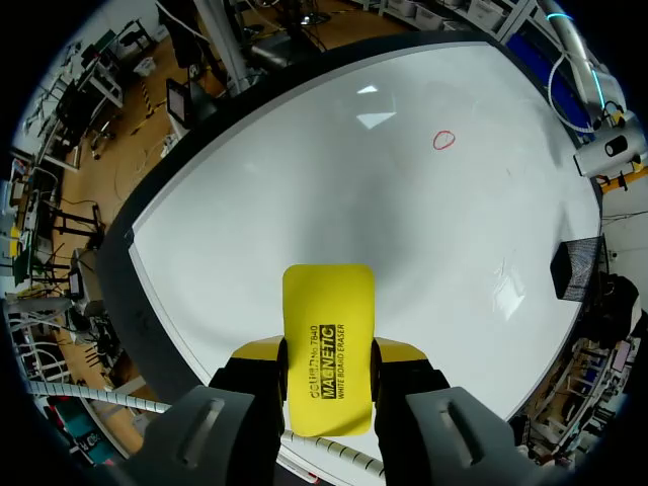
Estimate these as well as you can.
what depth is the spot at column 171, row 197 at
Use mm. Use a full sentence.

The estimated depth of the spot at column 171, row 197 from the camera is 190 millimetres.

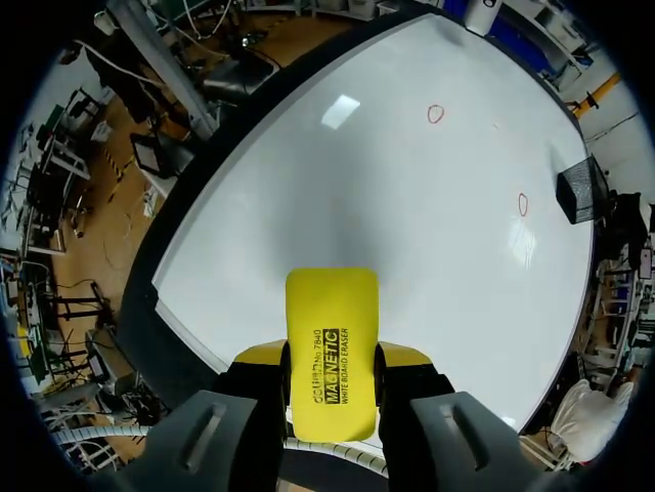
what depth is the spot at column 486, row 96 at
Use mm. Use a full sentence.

The estimated depth of the spot at column 486, row 96 from the camera is 214 millimetres.

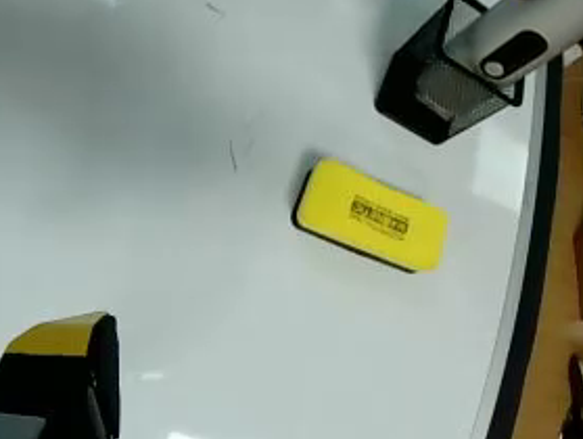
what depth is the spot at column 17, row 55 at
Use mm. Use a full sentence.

The estimated depth of the spot at column 17, row 55 from the camera is 268 millimetres.

